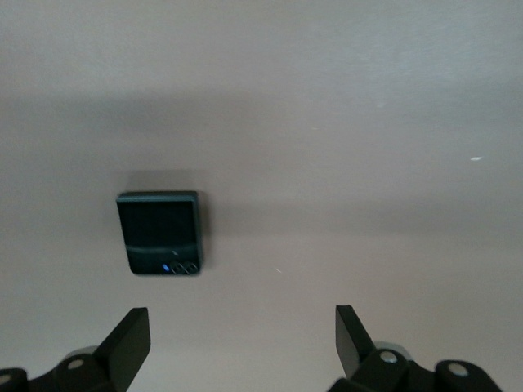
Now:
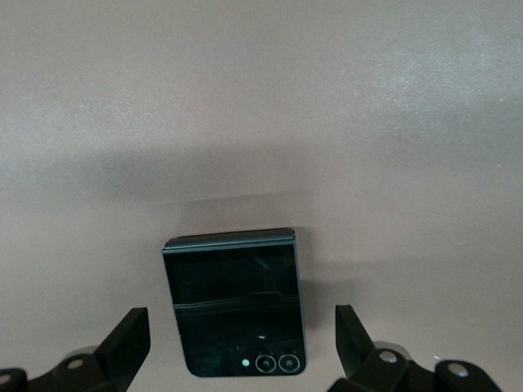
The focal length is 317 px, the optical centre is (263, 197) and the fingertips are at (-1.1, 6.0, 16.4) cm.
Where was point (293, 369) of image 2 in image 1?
[193, 273]
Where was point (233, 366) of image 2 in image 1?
[156, 267]
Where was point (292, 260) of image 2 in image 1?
[192, 210]
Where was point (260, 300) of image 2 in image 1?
[173, 231]
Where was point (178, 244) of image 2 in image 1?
[127, 196]
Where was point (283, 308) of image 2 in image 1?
[187, 236]
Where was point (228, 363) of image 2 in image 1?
[155, 267]
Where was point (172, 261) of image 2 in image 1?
[123, 207]
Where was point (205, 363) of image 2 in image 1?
[141, 267]
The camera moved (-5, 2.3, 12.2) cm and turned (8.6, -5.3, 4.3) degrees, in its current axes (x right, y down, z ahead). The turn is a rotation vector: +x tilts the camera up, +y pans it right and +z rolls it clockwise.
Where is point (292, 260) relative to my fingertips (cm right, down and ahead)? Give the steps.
Same point in image 1: (192, 210)
Lens distortion: small
With the camera's turn undone = (192, 210) rotated by (-8.6, 5.3, -4.3) degrees = (224, 262)
Parallax in x = 224 - 292 = -68 px
Pixels from centre = 224 - 263 = -39 px
Depth = (focal length * move right - pixels from centre * move ahead) / parallax = (317 * (-5) - (-39) * 12.2) / (-68) = (-1585 - (-475.8)) / (-68) = -1109.2 / (-68) = 16.3 cm
Right of the camera = (x - centre x) * depth / focal length = (292 - 263) * 16.3 / 317 = 1.5 cm
Down from the camera = (y - centre y) * depth / focal length = (260 - 197) * 16.3 / 317 = 3.2 cm
From the fingertips = (right, down, depth) - fingertips = (1.5, 3.2, 16.3) - (-1.1, 6.0, 16.4) = (2.6, -2.8, -0.1) cm
Would the fingertips close on that exact spot? no
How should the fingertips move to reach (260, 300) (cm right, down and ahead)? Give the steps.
Same point in image 1: (173, 231)
Lens distortion: small
With the camera's turn undone = (173, 231) rotated by (-8.6, 5.3, -4.3) degrees = (206, 285)
Parallax in x = 206 - 260 = -54 px
Pixels from centre = 206 - 263 = -57 px
Depth = (focal length * move right - pixels from centre * move ahead) / parallax = (317 * (-5) - (-57) * 12.2) / (-54) = (-1585 - (-695.4)) / (-54) = -889.6 / (-54) = 16.5 cm
Right of the camera = (x - centre x) * depth / focal length = (260 - 263) * 16.5 / 317 = -0.2 cm
Down from the camera = (y - centre y) * depth / focal length = (300 - 197) * 16.5 / 317 = 5.4 cm
From the fingertips = (right, down, depth) - fingertips = (-0.2, 5.4, 16.5) - (-1.1, 6.0, 16.4) = (0.9, -0.6, 0.1) cm
Would the fingertips close on that exact spot? yes
